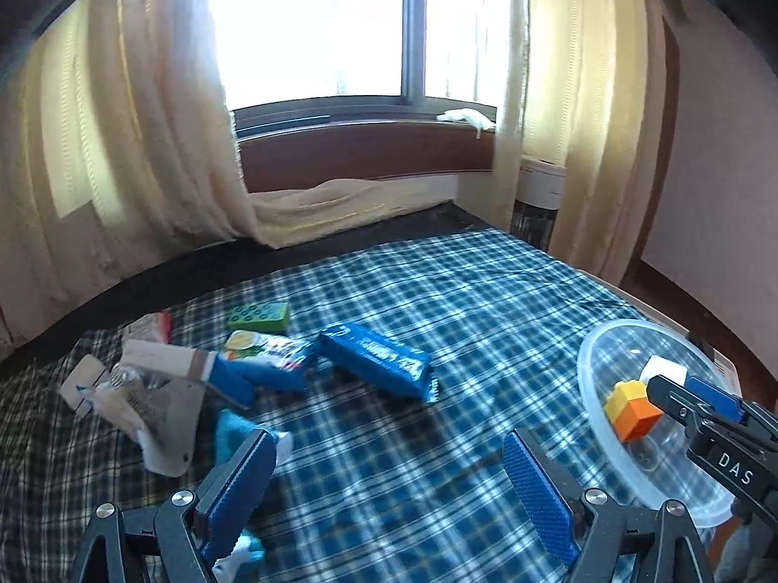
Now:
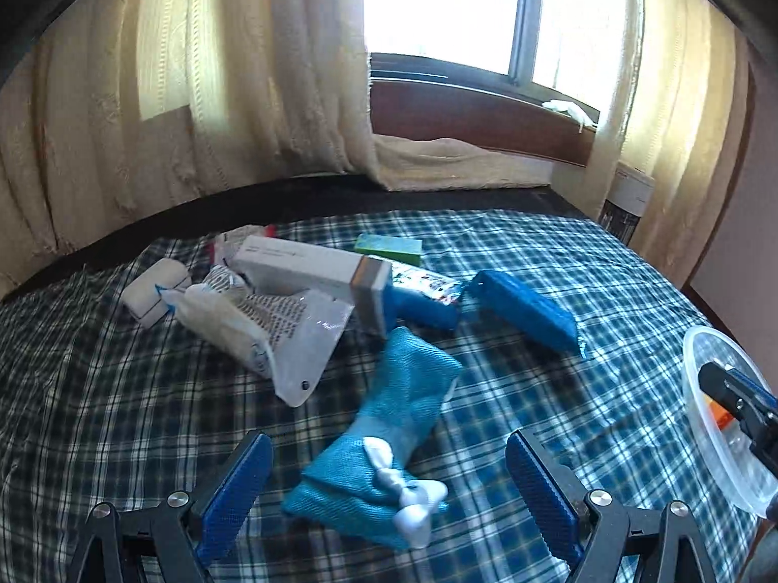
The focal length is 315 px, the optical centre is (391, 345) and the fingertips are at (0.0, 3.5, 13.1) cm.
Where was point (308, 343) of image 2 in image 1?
[177, 425]
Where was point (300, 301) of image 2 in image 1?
[166, 392]
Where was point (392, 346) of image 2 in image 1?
[218, 426]
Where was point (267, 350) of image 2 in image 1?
[141, 439]
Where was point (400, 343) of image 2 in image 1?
[222, 424]
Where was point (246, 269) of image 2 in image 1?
[132, 367]
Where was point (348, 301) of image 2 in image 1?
[197, 387]
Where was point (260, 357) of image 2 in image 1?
[140, 444]
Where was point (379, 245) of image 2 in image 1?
[249, 316]
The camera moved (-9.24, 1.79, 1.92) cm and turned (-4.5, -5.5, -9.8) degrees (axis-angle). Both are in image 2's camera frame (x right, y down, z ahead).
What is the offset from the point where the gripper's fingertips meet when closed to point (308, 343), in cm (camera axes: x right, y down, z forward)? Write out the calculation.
Match in image 1: (177, 425)
Lens distortion: too large to triangulate
Depth by eye ≈ 17.8 cm
Right of the camera = (x - centre x) · depth / focal length = (308 - 391) · 17.8 / 315 = -4.7 cm
Down from the camera = (y - centre y) · depth / focal length = (343 - 345) · 17.8 / 315 = -0.1 cm
From the fingertips = (right, down, depth) - fingertips = (-4.7, -0.1, 17.8) - (0.0, 3.5, 13.1) = (-4.7, -3.6, 4.7) cm
Between the fingers? no
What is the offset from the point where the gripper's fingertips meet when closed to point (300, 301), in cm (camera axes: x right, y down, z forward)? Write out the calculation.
Match in image 1: (166, 392)
Lens distortion: too large to triangulate
Depth by eye ≈ 17.7 cm
Right of the camera ≈ -5.3 cm
Down from the camera ≈ -2.6 cm
From the fingertips = (right, down, depth) - fingertips = (-5.3, -2.6, 17.7) - (0.0, 3.5, 13.1) = (-5.3, -6.1, 4.6) cm
Between the fingers? no
